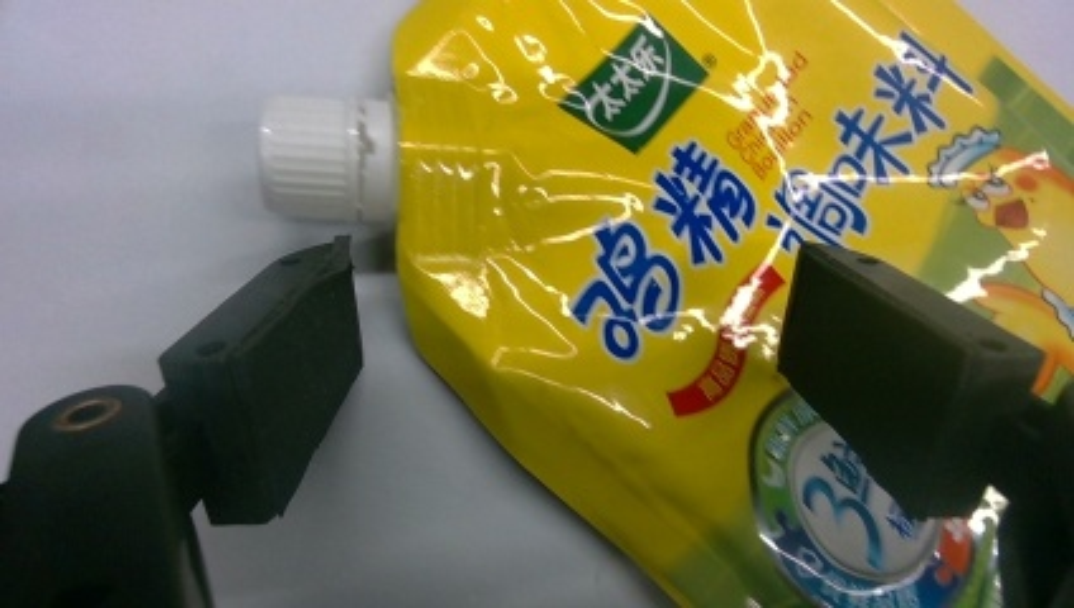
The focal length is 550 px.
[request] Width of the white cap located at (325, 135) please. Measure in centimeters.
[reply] Something like 2.2 cm.
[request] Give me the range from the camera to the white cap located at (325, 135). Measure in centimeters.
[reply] It's about 9.3 cm away.
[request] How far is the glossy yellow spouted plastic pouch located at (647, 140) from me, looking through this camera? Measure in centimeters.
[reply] The glossy yellow spouted plastic pouch located at (647, 140) sits about 11.1 cm away.
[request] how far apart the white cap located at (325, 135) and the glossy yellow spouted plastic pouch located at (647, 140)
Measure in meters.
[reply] They're about 0.061 m apart.
